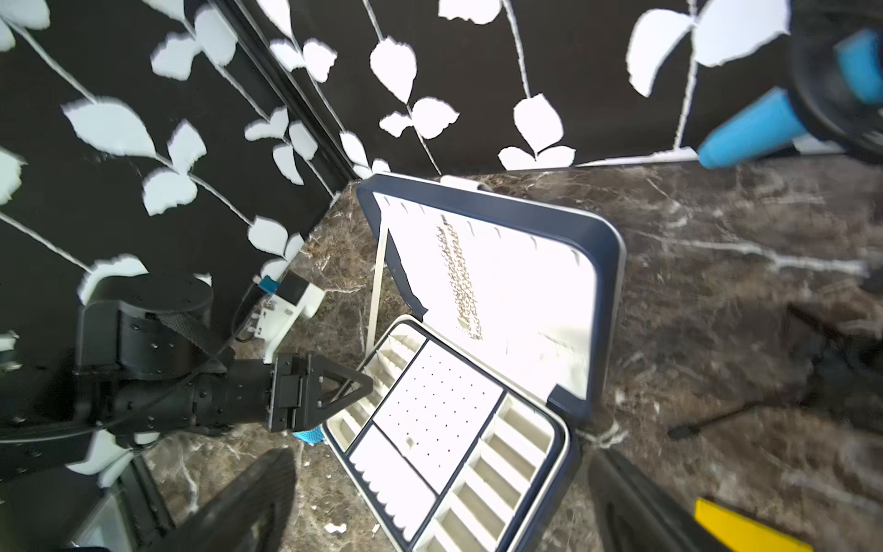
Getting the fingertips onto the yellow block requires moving 22 cm right, 16 cm down and 6 cm forward.
